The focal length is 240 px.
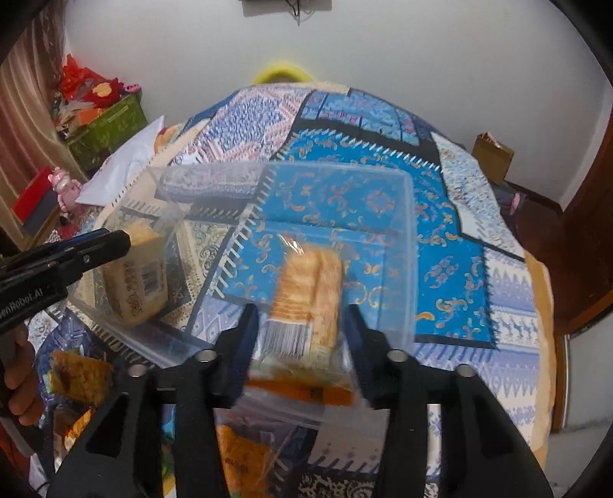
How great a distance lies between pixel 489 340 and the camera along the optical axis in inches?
5.76

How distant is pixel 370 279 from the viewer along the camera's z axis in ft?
0.623

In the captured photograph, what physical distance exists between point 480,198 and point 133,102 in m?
1.777

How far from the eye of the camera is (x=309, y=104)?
0.335 metres

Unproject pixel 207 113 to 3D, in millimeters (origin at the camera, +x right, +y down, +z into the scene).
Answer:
(-182, -280, 387)

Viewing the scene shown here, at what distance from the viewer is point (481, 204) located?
0.856 ft

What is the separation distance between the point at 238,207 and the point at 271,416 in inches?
7.88

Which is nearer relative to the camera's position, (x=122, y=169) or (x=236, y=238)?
(x=236, y=238)

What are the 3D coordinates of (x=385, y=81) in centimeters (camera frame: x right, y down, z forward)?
(41.6, -83.0, 86.1)

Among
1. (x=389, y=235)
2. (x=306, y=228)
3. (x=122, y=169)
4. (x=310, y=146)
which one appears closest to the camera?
(x=389, y=235)

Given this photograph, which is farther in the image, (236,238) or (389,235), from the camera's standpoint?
(236,238)

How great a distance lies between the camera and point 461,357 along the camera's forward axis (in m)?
0.142

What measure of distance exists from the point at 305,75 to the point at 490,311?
47.49 inches

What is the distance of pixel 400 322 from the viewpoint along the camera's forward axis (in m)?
0.105

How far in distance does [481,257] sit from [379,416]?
0.610ft

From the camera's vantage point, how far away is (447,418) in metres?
0.052

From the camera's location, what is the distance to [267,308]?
18.7 cm

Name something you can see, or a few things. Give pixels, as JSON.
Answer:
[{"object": "biscuit pack", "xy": [310, 303]}]
